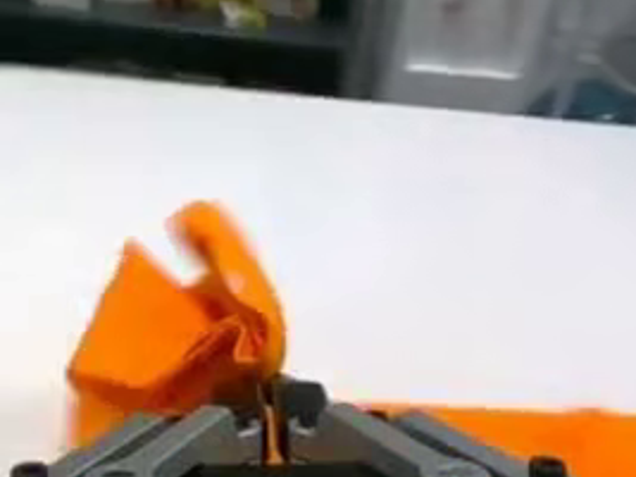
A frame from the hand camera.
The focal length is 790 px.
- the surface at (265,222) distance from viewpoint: 18.9 in.
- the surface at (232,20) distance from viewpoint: 65.8 in.
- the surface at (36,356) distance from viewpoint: 14.2 in.
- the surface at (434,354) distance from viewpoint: 16.0 in.
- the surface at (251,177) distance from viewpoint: 20.6 in.
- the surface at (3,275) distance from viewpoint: 15.8 in.
